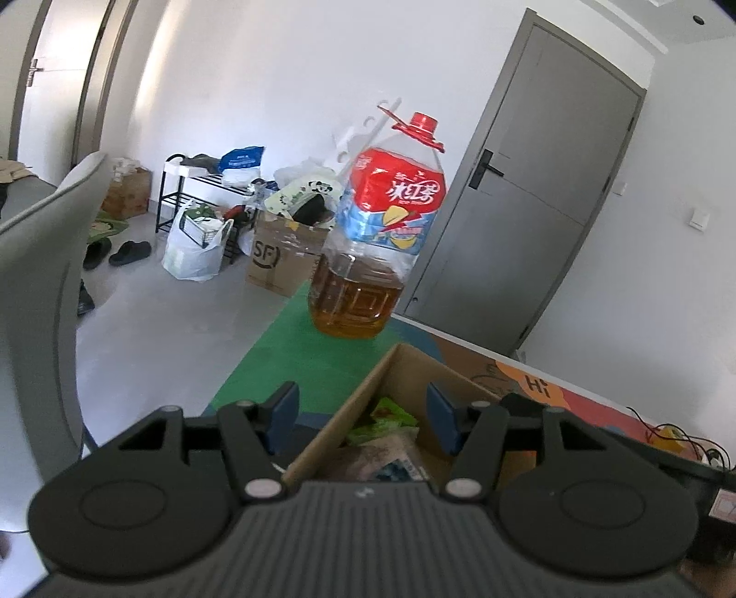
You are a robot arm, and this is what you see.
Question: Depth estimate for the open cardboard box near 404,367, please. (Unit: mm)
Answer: ~312mm.

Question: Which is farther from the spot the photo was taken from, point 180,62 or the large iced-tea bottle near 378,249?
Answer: Point 180,62.

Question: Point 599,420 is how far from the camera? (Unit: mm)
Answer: ~511mm.

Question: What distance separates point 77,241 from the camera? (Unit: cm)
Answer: ~26.8cm.

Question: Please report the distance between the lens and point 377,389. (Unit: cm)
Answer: ~31.8cm.

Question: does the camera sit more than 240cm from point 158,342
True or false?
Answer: False.

